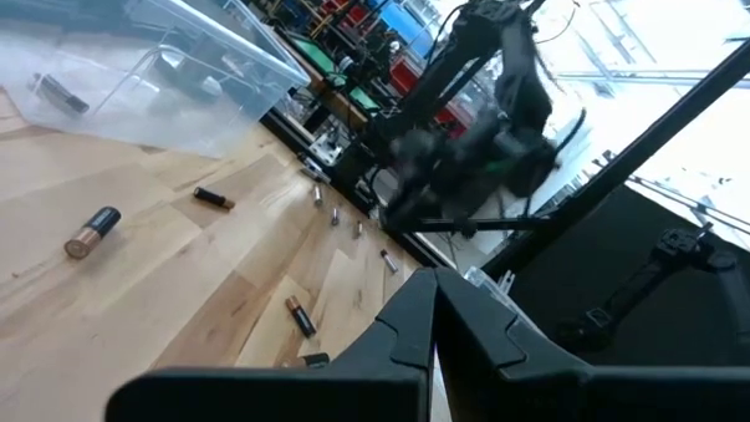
Prompt: How far is the black-and-copper battery near [87, 238] displaced sideways from the gripper fingers? No need to be exact.
Response: Roughly 22 cm left for the black-and-copper battery near [87, 238].

Prompt: If the end effector travels 8 cm straight along where it's pointed, does it stop short of the black-and-copper battery near [87, 238]? Answer yes or no.
Response: yes

